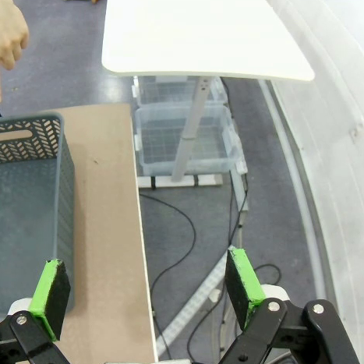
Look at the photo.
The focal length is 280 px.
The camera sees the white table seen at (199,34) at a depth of 722 millimeters.
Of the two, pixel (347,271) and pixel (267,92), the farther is pixel (267,92).
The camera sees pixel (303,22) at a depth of 1351 millimeters.
